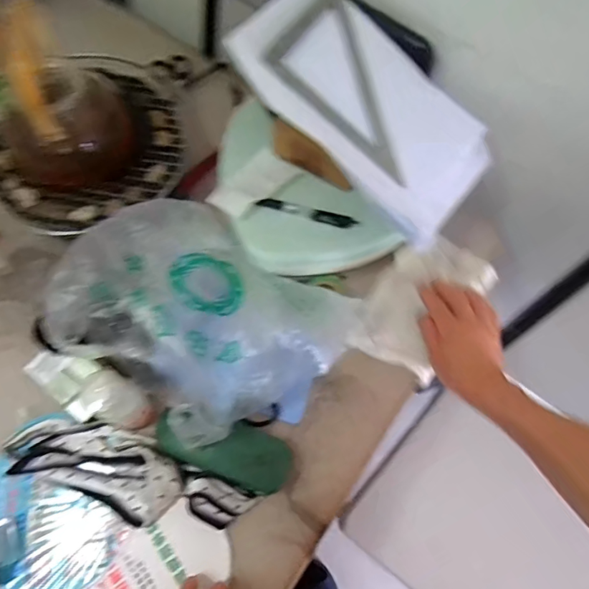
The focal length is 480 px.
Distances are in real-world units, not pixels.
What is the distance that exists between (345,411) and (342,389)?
0.090ft

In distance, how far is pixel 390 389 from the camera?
60.2cm

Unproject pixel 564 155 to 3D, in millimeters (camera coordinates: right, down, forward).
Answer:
(354, -182, 628)

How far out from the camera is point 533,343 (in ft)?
2.615

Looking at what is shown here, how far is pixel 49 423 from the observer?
0.552 m

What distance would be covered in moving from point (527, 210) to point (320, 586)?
3.188 ft

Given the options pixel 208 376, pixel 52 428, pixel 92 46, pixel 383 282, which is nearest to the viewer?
pixel 208 376

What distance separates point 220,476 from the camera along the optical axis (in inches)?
20.69

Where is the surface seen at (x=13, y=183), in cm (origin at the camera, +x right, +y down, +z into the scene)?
(-34.6, -13.7, 59.0)

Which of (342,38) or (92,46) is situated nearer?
(342,38)

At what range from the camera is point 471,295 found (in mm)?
607

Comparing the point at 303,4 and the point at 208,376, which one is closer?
the point at 208,376

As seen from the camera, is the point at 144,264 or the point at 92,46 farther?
the point at 92,46

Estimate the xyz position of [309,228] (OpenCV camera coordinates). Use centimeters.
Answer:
(1.9, -8.0, 57.6)

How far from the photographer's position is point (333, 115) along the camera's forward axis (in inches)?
20.63

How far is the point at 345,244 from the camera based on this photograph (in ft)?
1.901

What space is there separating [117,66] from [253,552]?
64.8 centimetres

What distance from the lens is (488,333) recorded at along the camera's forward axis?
0.589 meters

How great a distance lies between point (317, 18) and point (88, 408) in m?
0.531

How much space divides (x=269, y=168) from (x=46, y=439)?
41.3 cm

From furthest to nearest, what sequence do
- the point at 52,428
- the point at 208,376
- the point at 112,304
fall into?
the point at 52,428
the point at 208,376
the point at 112,304

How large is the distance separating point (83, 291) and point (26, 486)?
274mm

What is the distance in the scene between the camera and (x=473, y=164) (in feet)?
1.969
